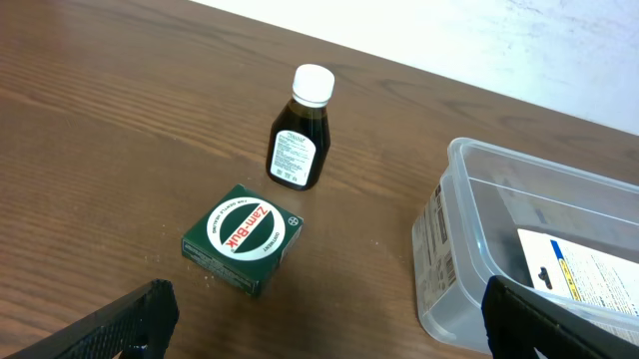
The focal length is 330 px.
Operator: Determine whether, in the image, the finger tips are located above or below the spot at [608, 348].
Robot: The finger tips appear above the spot at [608, 348] in the image.
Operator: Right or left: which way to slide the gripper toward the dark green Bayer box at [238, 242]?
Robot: The dark green Bayer box at [238, 242] is positioned to the gripper's left.
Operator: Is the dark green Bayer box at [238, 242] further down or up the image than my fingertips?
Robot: The dark green Bayer box at [238, 242] is further up in the image.
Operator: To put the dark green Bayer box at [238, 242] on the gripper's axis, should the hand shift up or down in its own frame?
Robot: In gripper coordinates, the vertical direction toward the dark green Bayer box at [238, 242] is down.
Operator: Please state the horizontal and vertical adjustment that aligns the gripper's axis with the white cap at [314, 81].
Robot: The alignment correction needed for the white cap at [314, 81] in the end effector's frame is 0.006 meters left and 0.032 meters up.
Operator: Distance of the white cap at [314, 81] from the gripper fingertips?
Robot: The distance from the fingertips to the white cap at [314, 81] is 0.182 meters.
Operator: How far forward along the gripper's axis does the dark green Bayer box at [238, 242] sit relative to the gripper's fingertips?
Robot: The forward offset of the dark green Bayer box at [238, 242] from the gripper's fingertips along the gripper's axis is 0.115 meters.
